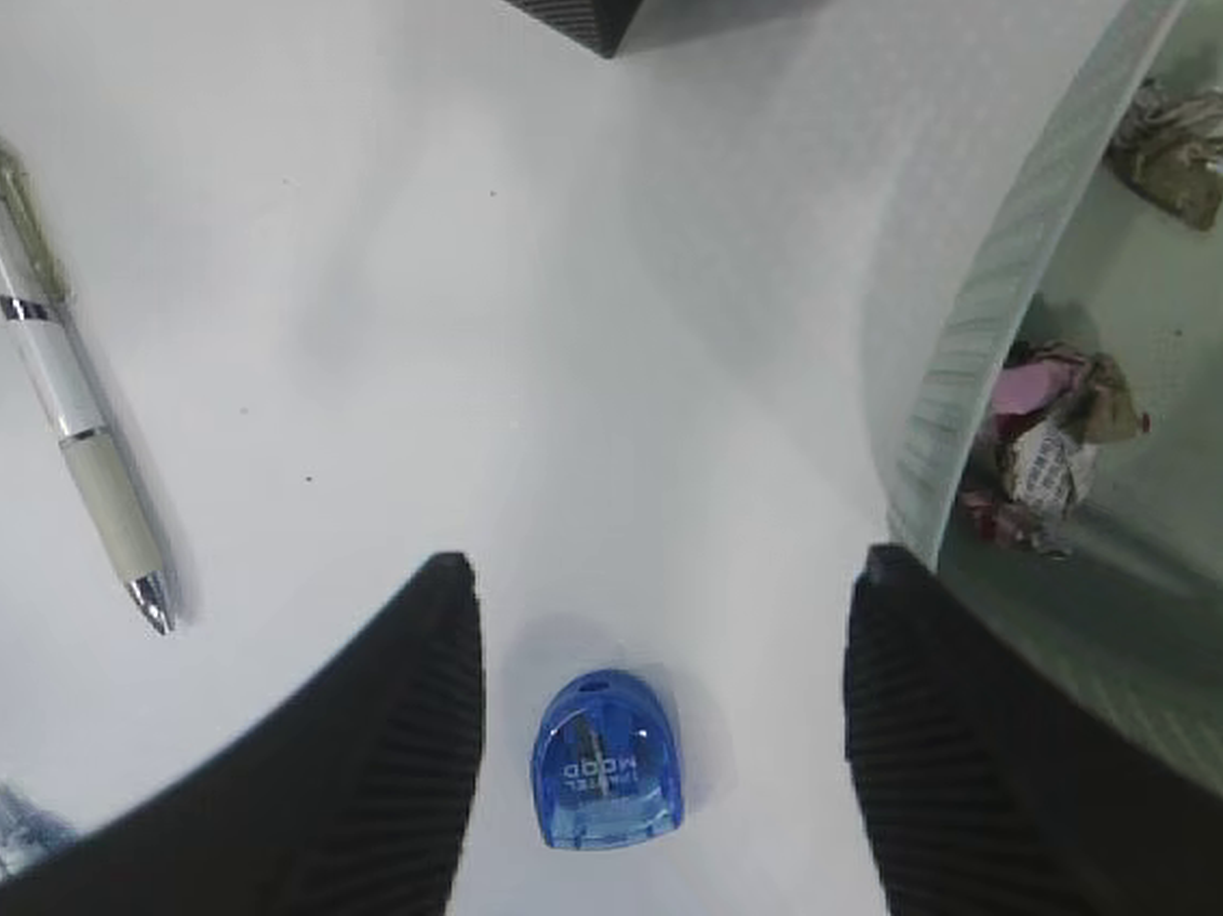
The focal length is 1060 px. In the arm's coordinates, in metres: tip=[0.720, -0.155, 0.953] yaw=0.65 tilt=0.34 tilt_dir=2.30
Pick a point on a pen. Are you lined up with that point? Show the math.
Pen: pixel (31, 294)
Spot straight below the gripper: (663, 399)
Gap right in the picture ≈ -0.161 m
Gap up in the picture ≈ 0.027 m
Picture right, in the arm's axes = (cos(yaw), sin(yaw)) = (cos(0.65), sin(0.65)) = (0.796, 0.605)
Picture up, in the arm's axes = (-sin(yaw), cos(yaw)) = (-0.605, 0.796)
Move = gap right × picture right + gap up × picture up = -0.161 × (0.796, 0.605) + 0.027 × (-0.605, 0.796) = (-0.144, -0.076) m
New position = tip + move = (0.720, -0.155) + (-0.144, -0.076) = (0.576, -0.231) m
Length of the move = √((-0.144)² + (-0.076)²) = 0.163 m
Lined up (within 0.02 m)? 0.163 ≥ 0.02, so no
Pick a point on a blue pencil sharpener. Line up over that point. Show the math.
Blue pencil sharpener: pixel (608, 770)
Spot straight below the gripper: (663, 399)
Gap right in the picture ≈ -0.014 m
Gap up in the picture ≈ -0.089 m
Picture right, in the arm's axes = (cos(yaw), sin(yaw)) = (cos(0.65), sin(0.65)) = (0.796, 0.605)
Picture up, in the arm's axes = (-sin(yaw), cos(yaw)) = (-0.605, 0.796)
Move = gap right × picture right + gap up × picture up = -0.014 × (0.796, 0.605) + (-0.089) × (-0.605, 0.796) = (0.043, -0.079) m
New position = tip + move = (0.720, -0.155) + (0.043, -0.079) = (0.763, -0.234) m
Length of the move = √(0.043² + (-0.079)²) = 0.090 m
Already lined up (within 0.02 m)? 0.090 ≥ 0.02, so no
